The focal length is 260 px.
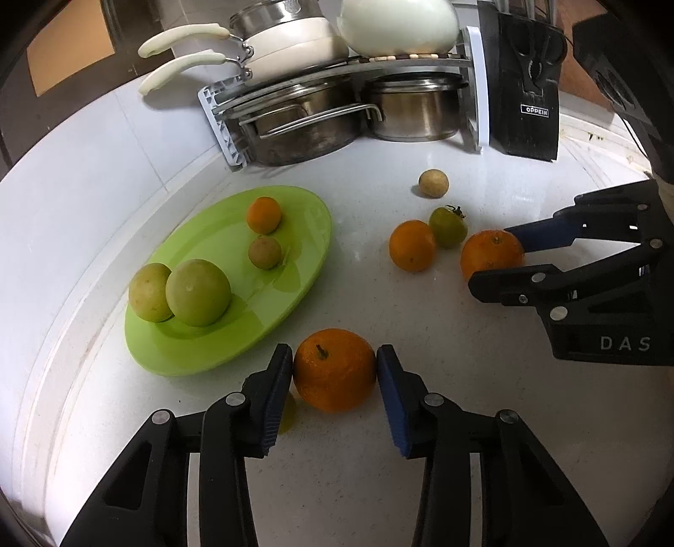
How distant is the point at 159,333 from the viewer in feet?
0.579

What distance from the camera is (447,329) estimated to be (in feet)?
0.454

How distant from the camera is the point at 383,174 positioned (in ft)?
0.892

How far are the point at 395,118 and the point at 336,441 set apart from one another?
374mm

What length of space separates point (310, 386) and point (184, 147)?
41.8 centimetres

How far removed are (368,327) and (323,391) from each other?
60 mm

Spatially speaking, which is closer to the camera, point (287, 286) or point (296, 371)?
point (296, 371)

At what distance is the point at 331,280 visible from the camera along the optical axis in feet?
0.609

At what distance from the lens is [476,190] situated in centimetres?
21.7

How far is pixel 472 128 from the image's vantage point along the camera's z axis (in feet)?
0.890

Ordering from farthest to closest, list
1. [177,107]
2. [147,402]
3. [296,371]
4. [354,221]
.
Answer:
1. [177,107]
2. [354,221]
3. [147,402]
4. [296,371]

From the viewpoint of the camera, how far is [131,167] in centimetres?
25.0

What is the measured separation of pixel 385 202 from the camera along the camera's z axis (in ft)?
0.769

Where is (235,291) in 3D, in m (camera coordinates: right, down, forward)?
(-0.079, 0.005, 0.197)

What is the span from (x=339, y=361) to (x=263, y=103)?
0.330 metres

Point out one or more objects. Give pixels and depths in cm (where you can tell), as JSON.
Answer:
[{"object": "black knife block", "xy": [528, 87]}, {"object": "small yellow-green fruit", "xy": [289, 413]}, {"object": "small brownish fruit", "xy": [265, 251], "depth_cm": 18.9}, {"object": "green plate", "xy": [201, 354], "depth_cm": 14.9}, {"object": "orange", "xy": [333, 371], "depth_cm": 10.3}]

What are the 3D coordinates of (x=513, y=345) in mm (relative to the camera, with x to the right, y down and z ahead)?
(102, 35, 119)

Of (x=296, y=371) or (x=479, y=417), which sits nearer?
(x=479, y=417)
